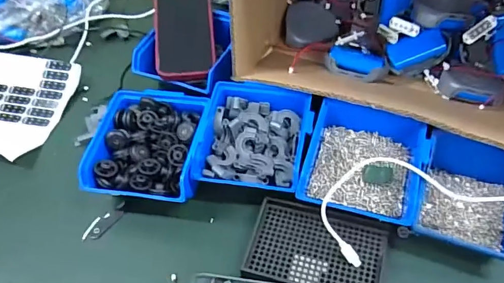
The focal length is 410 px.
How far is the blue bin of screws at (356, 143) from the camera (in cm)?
44.5
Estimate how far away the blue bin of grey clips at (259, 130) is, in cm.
46.7
